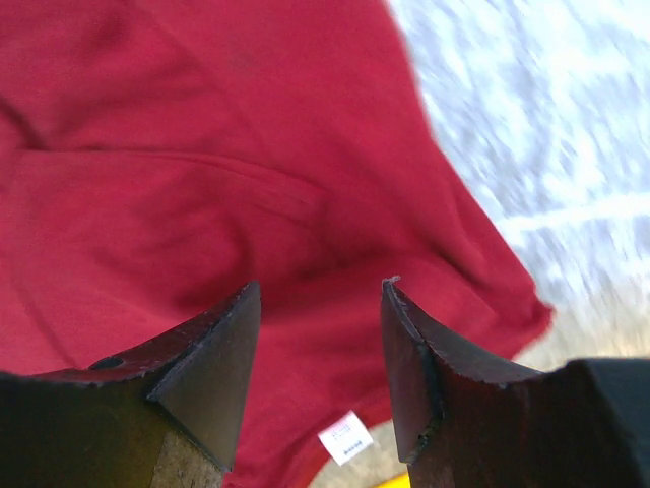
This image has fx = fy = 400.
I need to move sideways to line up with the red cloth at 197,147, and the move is 47 mm to the left.
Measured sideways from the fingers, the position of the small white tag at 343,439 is 12 mm to the right.
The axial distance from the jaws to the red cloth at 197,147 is 43 mm.
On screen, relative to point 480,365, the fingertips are higher.
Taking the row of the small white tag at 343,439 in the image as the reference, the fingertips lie above it.
